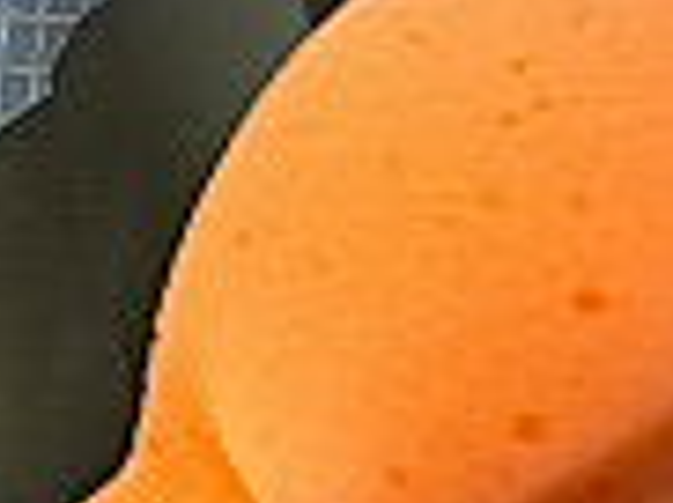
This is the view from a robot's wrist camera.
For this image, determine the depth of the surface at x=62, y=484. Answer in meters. It's 0.300 m away.
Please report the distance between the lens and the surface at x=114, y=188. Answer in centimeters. It's roughly 26.9 cm from the lens.
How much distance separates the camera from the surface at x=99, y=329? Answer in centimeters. 29.8 cm, roughly.
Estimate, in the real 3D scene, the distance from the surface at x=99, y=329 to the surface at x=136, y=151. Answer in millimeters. roughly 92 mm
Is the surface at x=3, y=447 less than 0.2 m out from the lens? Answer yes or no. no
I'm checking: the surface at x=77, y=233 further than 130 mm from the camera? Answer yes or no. yes
